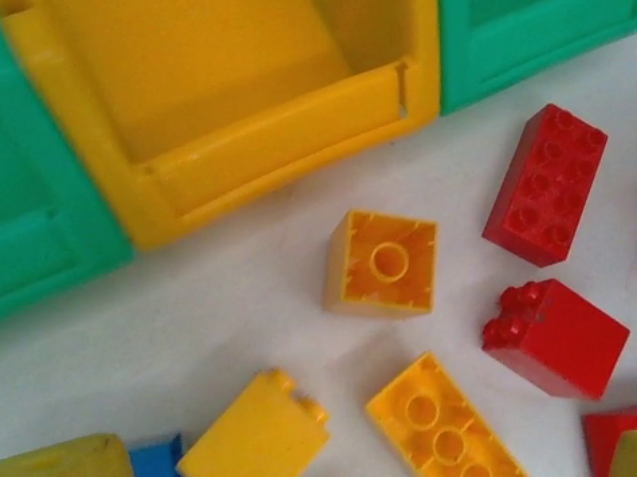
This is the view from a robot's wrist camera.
Question: What's the range from the camera to point (x=428, y=283)? A rough figure will do.
Answer: 7 inches.

Question: farther from camera: point (x=349, y=386) or point (x=79, y=237)?
Answer: Point (x=349, y=386).

Question: Point (x=133, y=236) is less than 13 inches from camera, true?
Answer: Yes.

Question: Depth of point (x=416, y=330) from the viewer? A rough figure will do.
Answer: 8 inches.

Question: Report the depth value at point (x=170, y=422). A rough figure will do.
Answer: 8 inches.

Question: Does point (x=594, y=97) fall at a range of less than 5 inches from the camera?
Answer: No.

Question: How long would a straight line from point (x=428, y=283) to point (x=416, y=330) be? A rough figure will do.
Answer: 2 inches.

